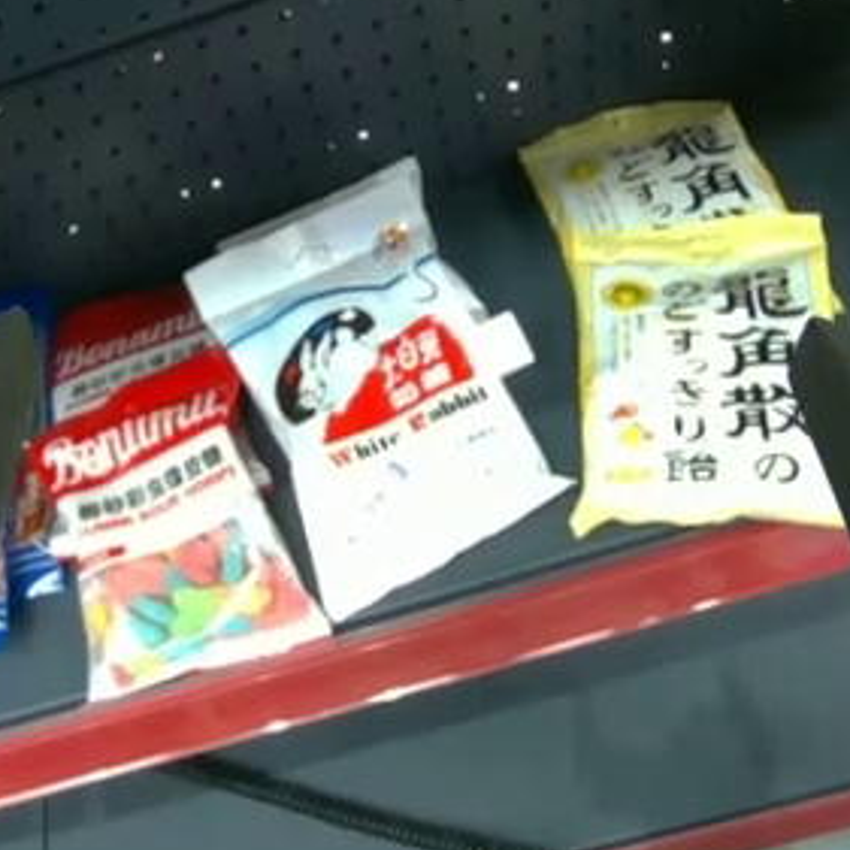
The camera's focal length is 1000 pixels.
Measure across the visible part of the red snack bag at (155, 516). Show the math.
True size ≈ 15.6 cm
Opposite edges: (113, 399), (210, 666)
Size in the image = √((210 - 113)² + (666 - 399)²) = 284 px
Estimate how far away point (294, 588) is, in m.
0.497
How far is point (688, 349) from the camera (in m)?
0.504
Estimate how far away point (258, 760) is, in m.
0.850
